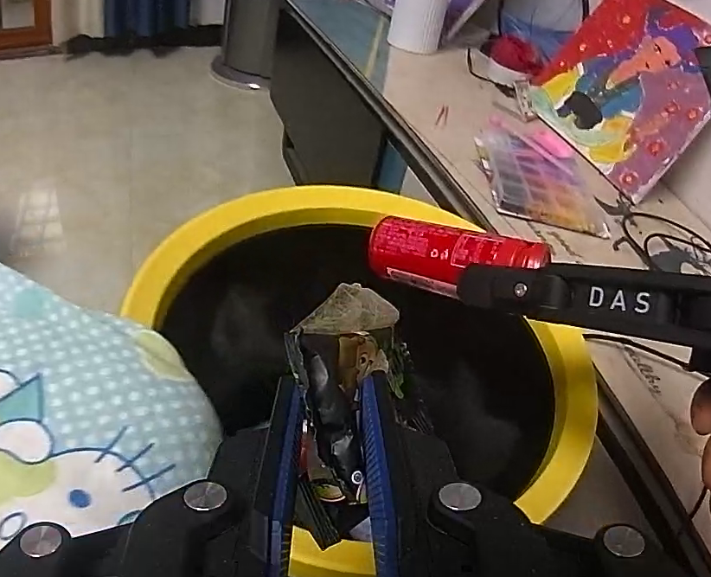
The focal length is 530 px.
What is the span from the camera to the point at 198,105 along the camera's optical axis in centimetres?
154.1

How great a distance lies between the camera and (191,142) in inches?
54.03

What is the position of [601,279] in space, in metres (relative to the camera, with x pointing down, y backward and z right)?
(-0.002, -0.144, 0.072)

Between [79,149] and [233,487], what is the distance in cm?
143.7

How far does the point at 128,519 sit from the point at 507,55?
0.923m

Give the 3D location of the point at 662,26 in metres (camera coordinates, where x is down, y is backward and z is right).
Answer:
(-0.383, -0.628, 0.466)

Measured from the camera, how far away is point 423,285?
0.253m

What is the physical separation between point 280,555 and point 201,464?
0.110m

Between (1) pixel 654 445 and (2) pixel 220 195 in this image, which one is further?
(2) pixel 220 195

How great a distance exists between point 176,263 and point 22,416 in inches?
6.30

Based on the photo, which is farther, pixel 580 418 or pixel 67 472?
pixel 580 418

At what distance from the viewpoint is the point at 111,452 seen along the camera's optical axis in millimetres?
151

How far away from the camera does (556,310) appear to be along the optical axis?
15.9 cm

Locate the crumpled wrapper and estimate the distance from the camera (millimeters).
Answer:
(340, 378), 121 millimeters

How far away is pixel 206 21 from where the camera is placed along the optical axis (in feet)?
6.018

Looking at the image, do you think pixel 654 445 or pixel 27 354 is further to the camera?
pixel 654 445

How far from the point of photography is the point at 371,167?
2.541 ft

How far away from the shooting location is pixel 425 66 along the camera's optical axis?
0.873 metres
